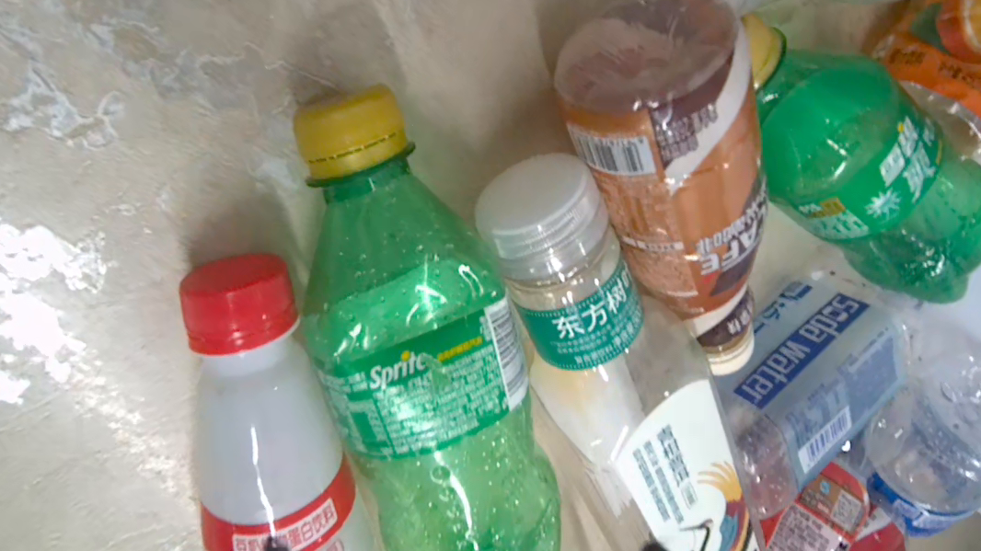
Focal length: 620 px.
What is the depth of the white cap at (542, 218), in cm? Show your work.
True size ≈ 3.7 cm
Opposite edges: (516, 165), (567, 267)
Size in the image = √((567 − 516)² + (267 − 165)²) = 114 px
Distance = focal length × true size ÷ size in the image = 620 × 3.7 ÷ 114 = 20.1 cm
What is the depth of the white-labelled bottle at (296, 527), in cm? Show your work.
True size ≈ 4.9 cm
Opposite edges: (204, 542), (372, 515)
Size in the image = √((372 − 204)² + (542 − 515)²) = 170 px
Distance = focal length × true size ÷ size in the image = 620 × 4.9 ÷ 170 = 17.9 cm
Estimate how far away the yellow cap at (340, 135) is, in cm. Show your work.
True size ≈ 2.9 cm
Opposite edges: (298, 148), (402, 118)
Size in the image = √((402 − 298)² + (148 − 118)²) = 108 px
Distance = focal length × true size ÷ size in the image = 620 × 2.9 ÷ 108 = 16.6 cm
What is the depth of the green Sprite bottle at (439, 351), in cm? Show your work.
True size ≈ 5.6 cm
Opposite edges: (327, 396), (515, 321)
Size in the image = √((515 − 327)² + (396 − 321)²) = 202 px
Distance = focal length × true size ÷ size in the image = 620 × 5.6 ÷ 202 = 17.2 cm
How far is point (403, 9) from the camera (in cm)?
19.1
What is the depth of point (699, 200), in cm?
18.9
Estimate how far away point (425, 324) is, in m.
0.170
